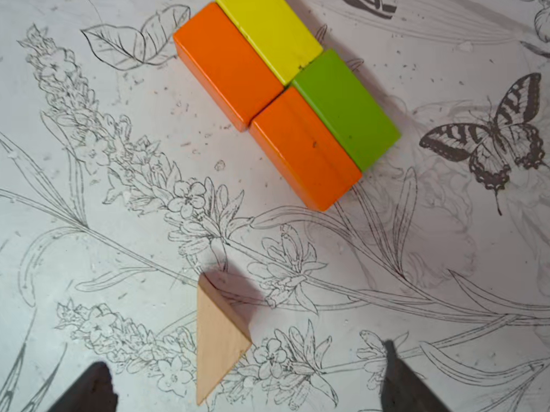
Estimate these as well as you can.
> Looking at this photo, which side of the tan triangle at <224, 340> holds the orange brick at <318, 170>, right or left? Format: JSON
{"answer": "right"}
> If the tan triangle at <224, 340> were turned to face toward the green brick at <333, 91>, which way would it face in the image, right or left? Format: JSON
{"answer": "right"}
> Two claims: the green brick at <333, 91> is to the left of the yellow brick at <250, 0>, or the green brick at <333, 91> is to the right of the yellow brick at <250, 0>, from the camera's view. Which direction appears in the false claim: right or left? Format: JSON
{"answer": "left"}
> If you rotated this photo by 180 degrees, would the green brick at <333, 91> be the higher of the two, compared with the orange brick at <318, 170>? Format: JSON
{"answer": "no"}
